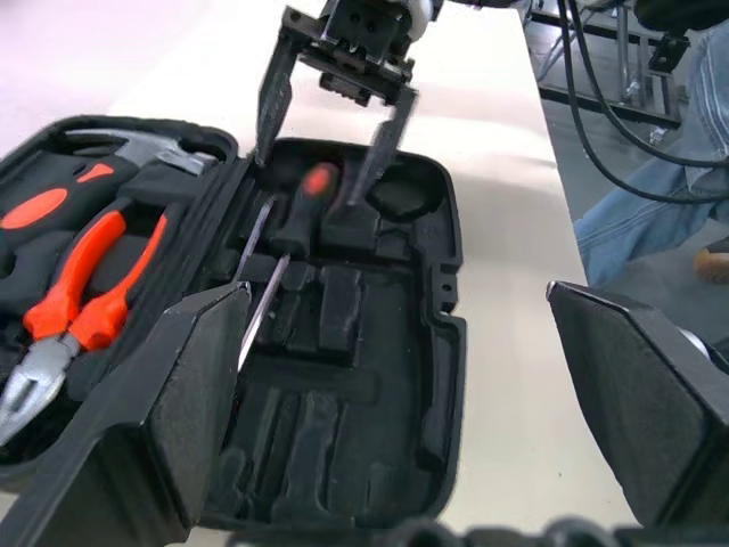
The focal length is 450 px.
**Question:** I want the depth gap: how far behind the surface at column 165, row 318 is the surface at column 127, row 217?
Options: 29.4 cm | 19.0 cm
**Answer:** 19.0 cm

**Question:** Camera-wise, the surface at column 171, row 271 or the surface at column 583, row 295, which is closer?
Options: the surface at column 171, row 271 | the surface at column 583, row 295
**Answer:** the surface at column 583, row 295

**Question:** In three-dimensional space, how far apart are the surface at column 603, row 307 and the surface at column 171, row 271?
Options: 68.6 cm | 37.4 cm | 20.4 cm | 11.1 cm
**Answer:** 20.4 cm

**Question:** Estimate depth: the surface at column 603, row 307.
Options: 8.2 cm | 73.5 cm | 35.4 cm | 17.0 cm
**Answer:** 8.2 cm

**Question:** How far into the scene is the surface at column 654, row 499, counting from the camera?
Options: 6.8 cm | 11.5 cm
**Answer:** 6.8 cm

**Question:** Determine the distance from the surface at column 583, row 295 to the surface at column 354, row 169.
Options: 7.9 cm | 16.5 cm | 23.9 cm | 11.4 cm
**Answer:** 23.9 cm

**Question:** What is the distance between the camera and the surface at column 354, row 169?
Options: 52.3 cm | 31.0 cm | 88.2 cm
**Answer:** 31.0 cm

